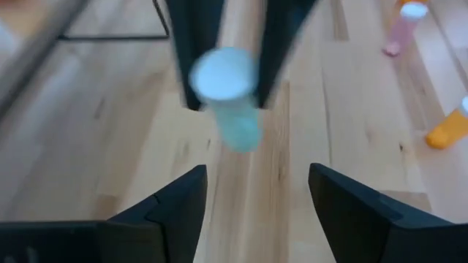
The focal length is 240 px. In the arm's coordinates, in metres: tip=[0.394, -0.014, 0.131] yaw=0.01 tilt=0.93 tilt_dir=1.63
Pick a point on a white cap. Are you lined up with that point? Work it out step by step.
White cap: at (223, 74)
Spot straight below the gripper: (257, 233)
Offset right in the picture: about -0.014 m
Offset up in the picture: about 0.030 m
Picture right, in the arm's axes = (cos(yaw), sin(yaw)) = (cos(0.01), sin(0.01)) = (1.000, 0.010)
Picture up, in the arm's axes = (-sin(yaw), cos(yaw)) = (-0.010, 1.000)
Move = offset right * picture right + offset up * picture up = -0.014 * (1.000, 0.010) + 0.030 * (-0.010, 1.000) = (-0.014, 0.030) m
Target = tip + move = (0.394, -0.014) + (-0.014, 0.030) = (0.380, 0.016) m
Distance to move = sqrt((-0.014)^2 + 0.030^2) = 0.033 m
Lined up (within 0.02 m)? 0.033 >= 0.02, so no
